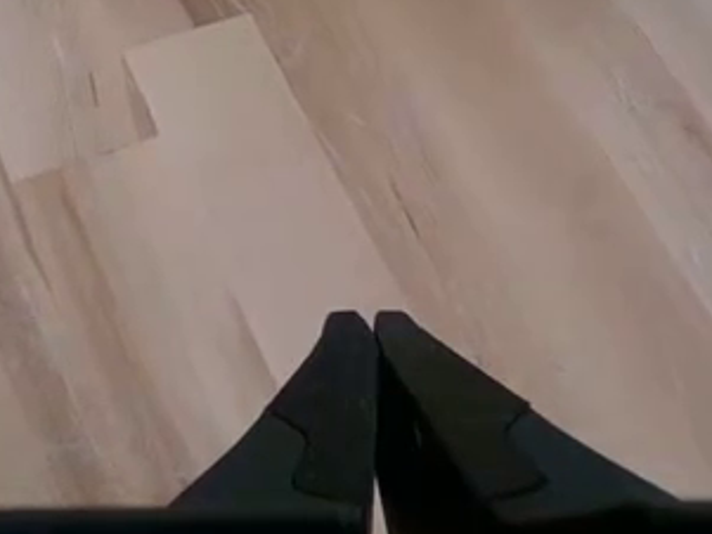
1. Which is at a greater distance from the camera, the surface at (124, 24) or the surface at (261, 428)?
The surface at (124, 24).
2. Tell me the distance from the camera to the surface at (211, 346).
Approximately 20.6 cm.
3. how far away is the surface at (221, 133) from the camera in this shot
The depth is 22.8 cm.
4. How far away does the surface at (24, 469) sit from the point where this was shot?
It's roughly 18.5 cm from the lens.
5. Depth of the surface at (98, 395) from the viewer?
19.5 cm from the camera.
